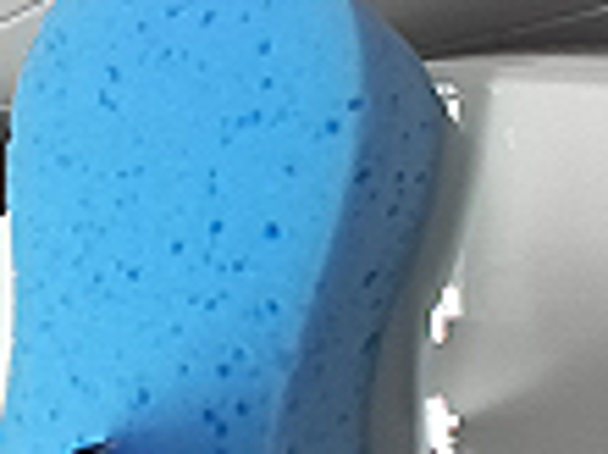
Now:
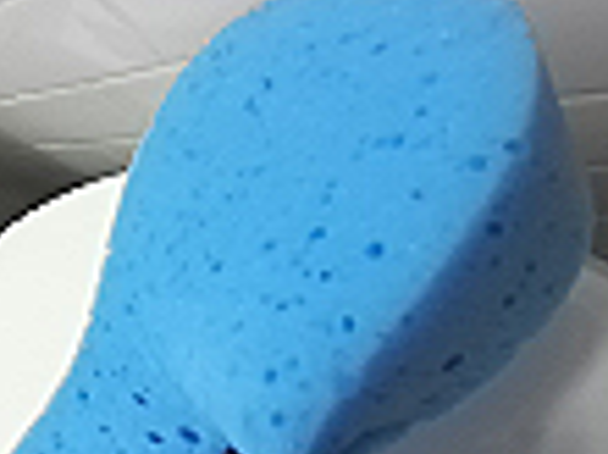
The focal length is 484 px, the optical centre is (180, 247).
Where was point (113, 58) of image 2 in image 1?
out of view
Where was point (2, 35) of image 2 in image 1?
out of view
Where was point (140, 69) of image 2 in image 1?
out of view
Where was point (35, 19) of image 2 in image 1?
out of view
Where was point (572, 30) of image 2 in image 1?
out of view
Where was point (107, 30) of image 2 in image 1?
out of view
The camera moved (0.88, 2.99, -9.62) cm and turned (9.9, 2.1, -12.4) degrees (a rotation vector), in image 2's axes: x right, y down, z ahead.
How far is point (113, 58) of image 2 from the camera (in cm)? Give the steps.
Match in image 1: out of view, so can't triangulate
Estimated depth ≈ 30.6 cm
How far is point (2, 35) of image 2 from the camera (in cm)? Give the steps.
Match in image 1: out of view, so can't triangulate
Estimated depth ≈ 31.4 cm
